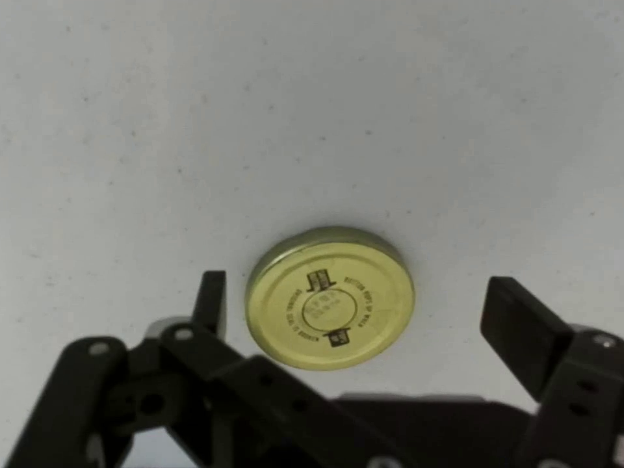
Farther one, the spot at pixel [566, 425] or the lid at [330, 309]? lid at [330, 309]
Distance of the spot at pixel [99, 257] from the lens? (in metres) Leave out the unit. 0.171
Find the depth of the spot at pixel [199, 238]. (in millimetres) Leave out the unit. 173
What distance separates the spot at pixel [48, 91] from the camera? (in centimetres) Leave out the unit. 13.8
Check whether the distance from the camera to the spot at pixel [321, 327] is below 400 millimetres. yes
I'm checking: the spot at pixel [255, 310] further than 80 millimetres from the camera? yes
